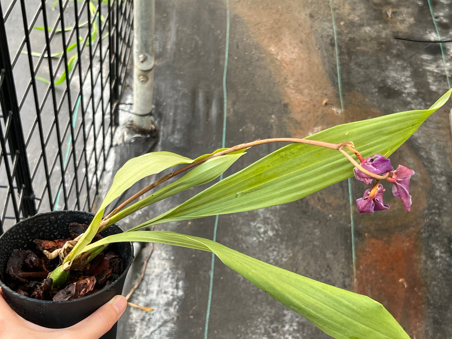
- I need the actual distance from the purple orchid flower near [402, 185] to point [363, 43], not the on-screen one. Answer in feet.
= 4.5
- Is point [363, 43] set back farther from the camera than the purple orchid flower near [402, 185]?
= Yes
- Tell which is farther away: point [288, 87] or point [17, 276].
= point [288, 87]
